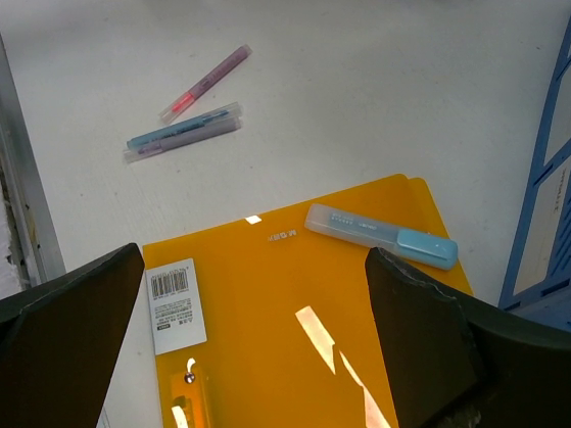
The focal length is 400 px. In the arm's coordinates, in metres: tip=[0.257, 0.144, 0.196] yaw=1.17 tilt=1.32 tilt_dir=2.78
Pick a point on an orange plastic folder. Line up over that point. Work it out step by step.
Orange plastic folder: pixel (286, 375)
Going straight down, the gripper lands at: (296, 328)
Error right in the image ≈ -0.008 m
Error up in the image ≈ -0.034 m
Image right, in the arm's axes = (cos(yaw), sin(yaw)) = (cos(1.17), sin(1.17)) = (0.390, 0.921)
Image up, in the arm's axes = (-sin(yaw), cos(yaw)) = (-0.921, 0.390)
Move = error right × image right + error up × image up = -0.008 × (0.390, 0.921) + (-0.034) × (-0.921, 0.390) = (0.028, -0.021) m
Goal = tip + move = (0.257, 0.144) + (0.028, -0.021) = (0.285, 0.123) m
Distance to move = √(0.028² + (-0.021)²) = 0.035 m
Lined up to begin with (within 0.02 m)? 0.035 ≥ 0.02, so no
